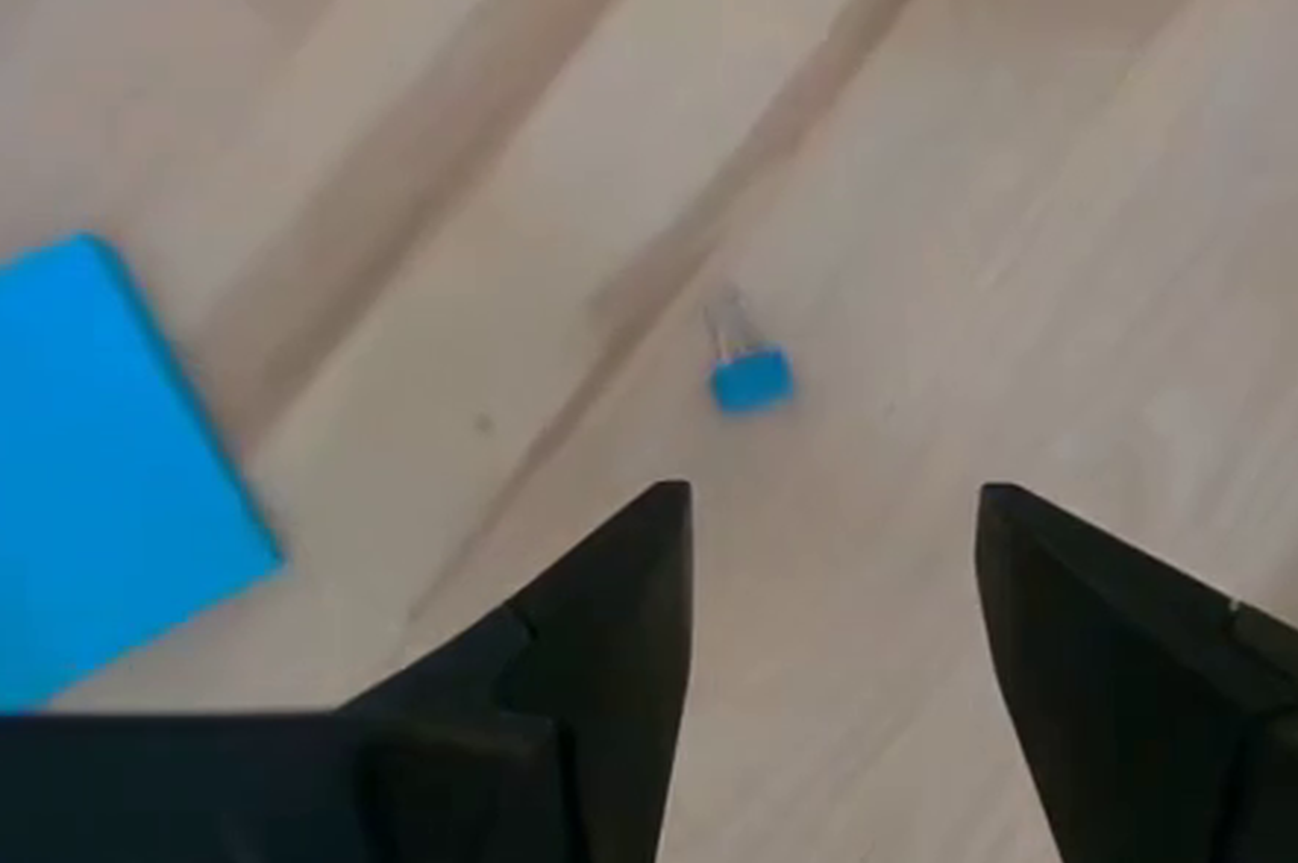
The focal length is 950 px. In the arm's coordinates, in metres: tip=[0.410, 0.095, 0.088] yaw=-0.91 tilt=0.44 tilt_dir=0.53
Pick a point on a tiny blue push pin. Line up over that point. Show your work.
Tiny blue push pin: pixel (750, 374)
Going straight down, the gripper lands at: (758, 477)
Error right in the image: about -0.002 m
Error up in the image: about 0.022 m
Image right, in the arm's axes = (cos(yaw), sin(yaw)) = (cos(-0.91), sin(-0.91)) = (0.614, -0.790)
Image up, in the arm's axes = (-sin(yaw), cos(yaw)) = (0.790, 0.614)
Move = error right * image right + error up * image up = -0.002 * (0.614, -0.790) + 0.022 * (0.790, 0.614) = (0.016, 0.015) m
New position = tip + move = (0.410, 0.095) + (0.016, 0.015) = (0.426, 0.110) m
Distance to move = sqrt(0.016^2 + 0.015^2) = 0.022 m
Lined up to begin with (within 0.02 m)? 0.022 >= 0.02, so no
